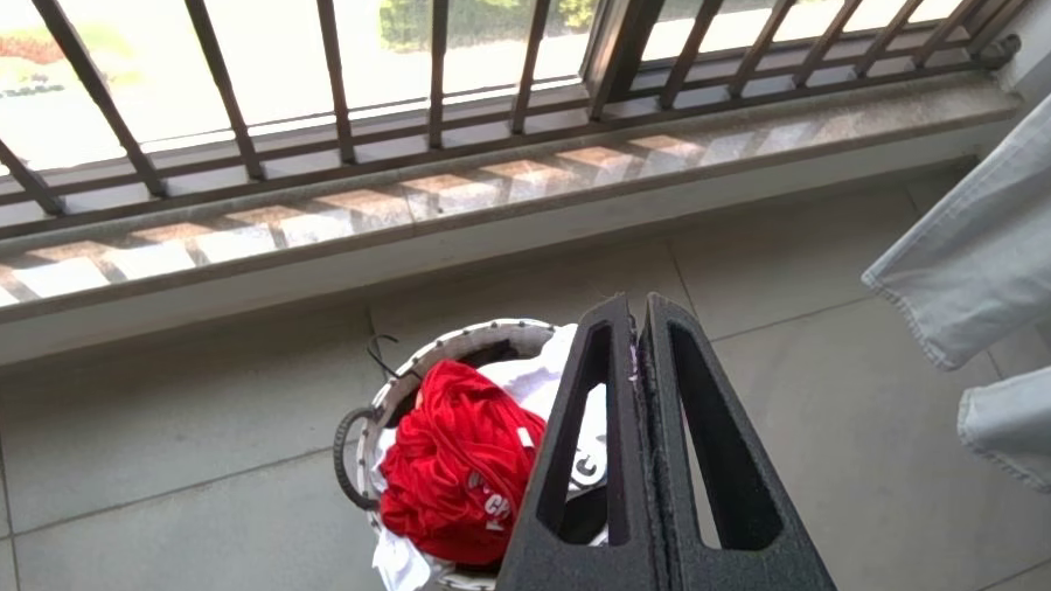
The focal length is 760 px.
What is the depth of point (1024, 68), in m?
1.436
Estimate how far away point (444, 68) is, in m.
0.983
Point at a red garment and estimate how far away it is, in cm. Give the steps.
Pixel: (456, 466)
Edges: (427, 552), (485, 378)
Size in the image = √((485 − 427)² + (552 − 378)²) = 183 px
Actual size ≈ 23.4 cm
Distance = focal length × actual size / size in the image = 760 × 23.4 / 183 = 97.2 cm
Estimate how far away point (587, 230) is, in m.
1.443
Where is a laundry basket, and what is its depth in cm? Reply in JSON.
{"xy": [498, 340], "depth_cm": 110.1}
